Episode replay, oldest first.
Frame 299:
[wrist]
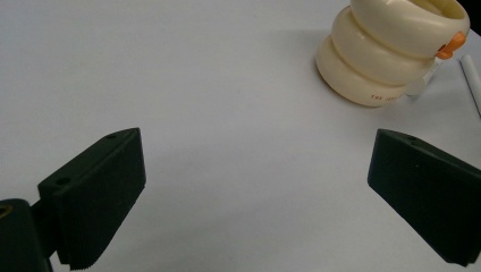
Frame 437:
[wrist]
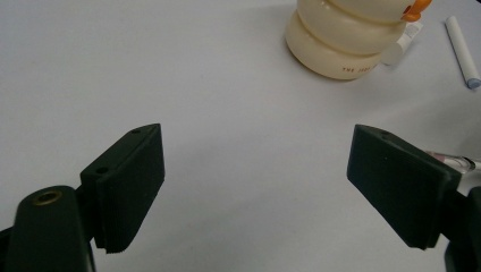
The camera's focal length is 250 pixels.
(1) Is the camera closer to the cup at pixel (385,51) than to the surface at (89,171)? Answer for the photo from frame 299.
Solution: no
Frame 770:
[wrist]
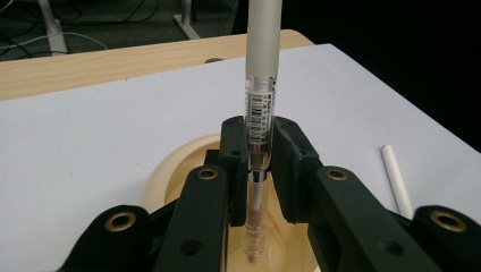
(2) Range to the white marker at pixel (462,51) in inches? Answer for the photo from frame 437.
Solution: 12.4 inches
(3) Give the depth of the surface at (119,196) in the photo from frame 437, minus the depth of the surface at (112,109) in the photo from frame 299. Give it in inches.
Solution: -4.5 inches
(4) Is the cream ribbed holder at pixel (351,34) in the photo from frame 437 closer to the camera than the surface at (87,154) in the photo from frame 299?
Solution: no
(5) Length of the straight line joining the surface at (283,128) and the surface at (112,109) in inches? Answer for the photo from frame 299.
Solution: 5.4 inches
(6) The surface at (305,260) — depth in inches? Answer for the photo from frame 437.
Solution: 6.1 inches
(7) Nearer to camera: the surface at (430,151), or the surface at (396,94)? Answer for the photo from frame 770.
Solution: the surface at (430,151)
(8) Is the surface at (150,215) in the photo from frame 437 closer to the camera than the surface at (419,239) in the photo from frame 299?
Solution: yes
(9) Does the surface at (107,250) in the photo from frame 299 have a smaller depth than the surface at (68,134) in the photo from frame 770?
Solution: yes
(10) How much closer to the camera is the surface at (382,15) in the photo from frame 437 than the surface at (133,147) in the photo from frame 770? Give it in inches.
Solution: 2.0 inches
